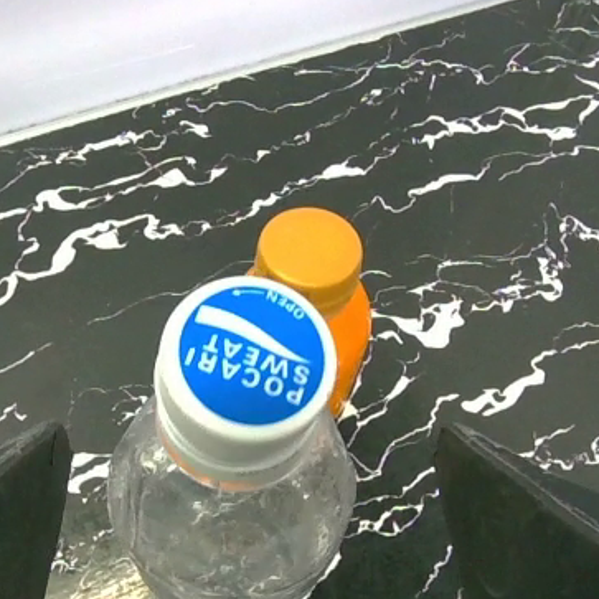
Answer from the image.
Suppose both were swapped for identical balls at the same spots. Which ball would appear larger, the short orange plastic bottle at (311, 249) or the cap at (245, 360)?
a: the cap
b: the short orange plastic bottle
a
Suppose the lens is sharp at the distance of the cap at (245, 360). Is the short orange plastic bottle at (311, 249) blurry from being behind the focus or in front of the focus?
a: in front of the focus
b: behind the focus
b
